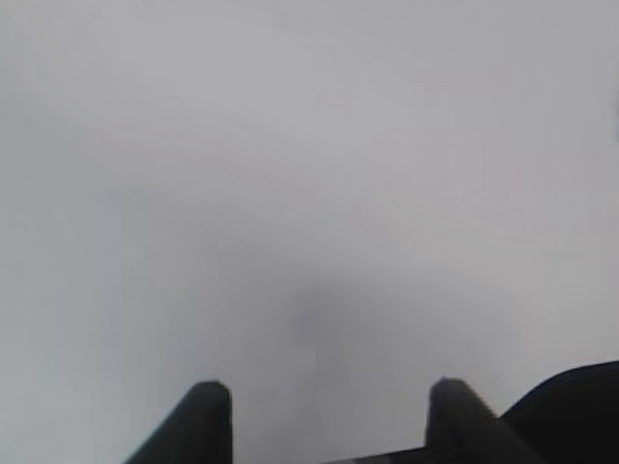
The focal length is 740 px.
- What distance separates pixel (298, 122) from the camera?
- 27.8 cm
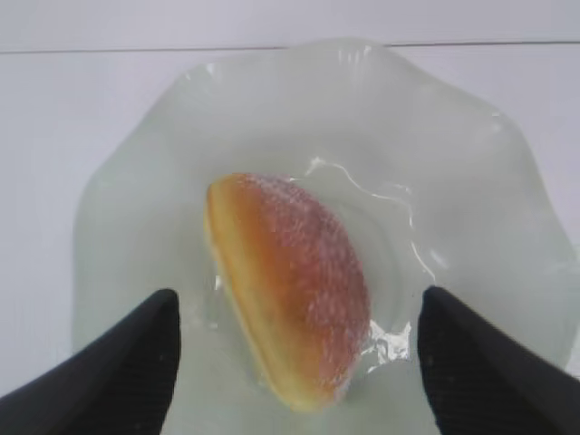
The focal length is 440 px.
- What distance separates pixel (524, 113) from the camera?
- 24.5 cm
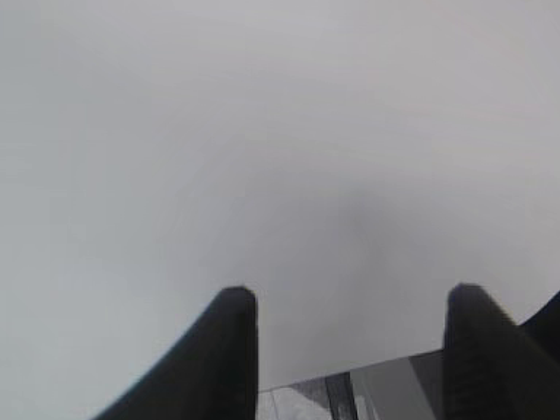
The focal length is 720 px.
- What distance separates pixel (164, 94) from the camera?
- 27.9 cm
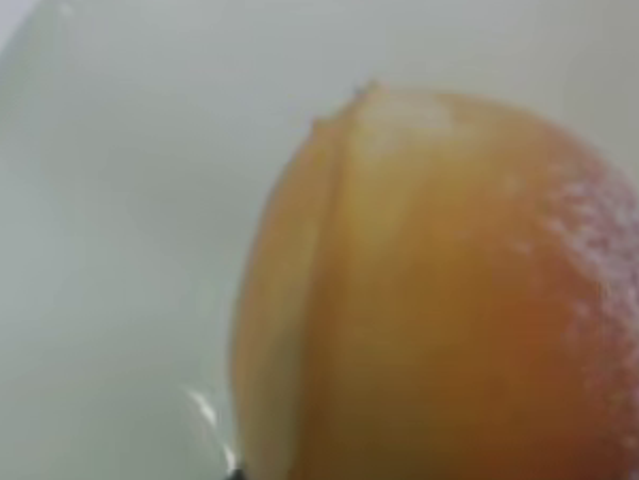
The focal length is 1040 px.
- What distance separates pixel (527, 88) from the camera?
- 20.0 cm
